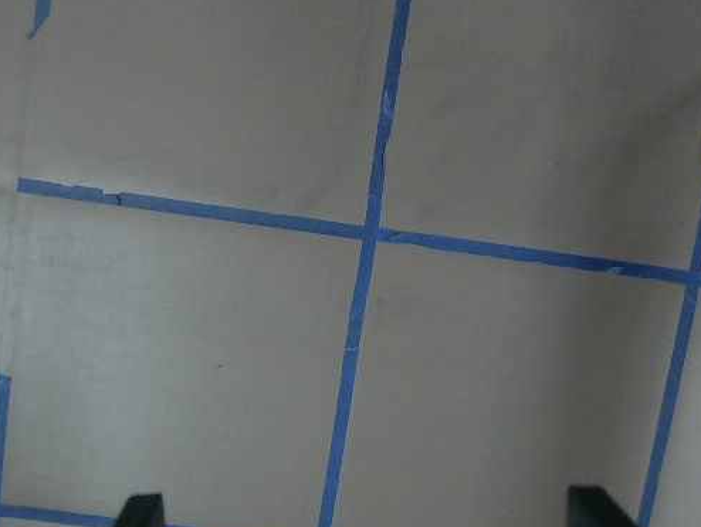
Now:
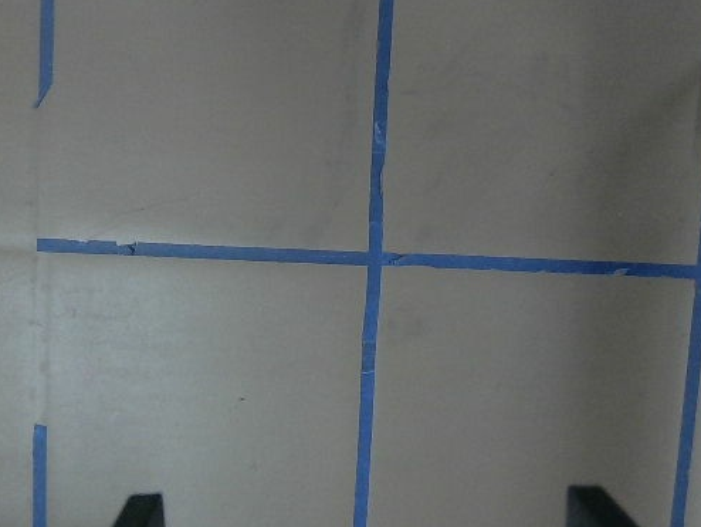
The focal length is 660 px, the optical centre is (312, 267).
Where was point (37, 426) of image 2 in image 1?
[1, 376]
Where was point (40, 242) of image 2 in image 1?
[21, 182]
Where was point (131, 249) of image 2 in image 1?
[117, 199]
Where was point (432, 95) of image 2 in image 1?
[445, 71]
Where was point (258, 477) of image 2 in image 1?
[229, 448]
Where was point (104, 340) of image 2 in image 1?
[80, 291]
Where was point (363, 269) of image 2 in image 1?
[357, 243]
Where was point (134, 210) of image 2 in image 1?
[124, 159]
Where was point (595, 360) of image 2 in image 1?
[580, 356]
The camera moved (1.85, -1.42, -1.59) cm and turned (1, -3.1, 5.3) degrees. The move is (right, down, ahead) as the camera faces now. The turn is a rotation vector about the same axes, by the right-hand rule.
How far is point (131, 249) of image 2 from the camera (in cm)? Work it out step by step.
Same point in image 1: (117, 199)
Lens distortion: small
Corrected for the turn = (117, 199) rotated by (-1, 3.1, -5.3) degrees = (151, 228)
Parallax in y = 228 - 249 = -21 px
Pixels from centre = 228 - 267 = -39 px
Depth = (focal length · move down - pixels from centre · move ahead) / parallax = (660 · (-1.42) - (-39) · (-1.59)) / (-21) = (-937.2 - 62.01) / (-21) = -999.21 / (-21) = 47.6 cm
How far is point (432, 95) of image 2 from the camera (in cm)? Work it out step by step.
Same point in image 1: (445, 71)
Lens distortion: small
Corrected for the turn = (445, 71) rotated by (-1, 3.1, -5.3) degrees = (463, 68)
Parallax in x = 463 - 432 = 31 px
Pixels from centre = 463 - 312 = 151 px
Depth = (focal length · move right - pixels from centre · move ahead) / parallax = (660 · 1.85 - 151 · (-1.59)) / 31 = (1221 - (-240.09)) / 31 = 1461.09 / 31 = 47.1 cm
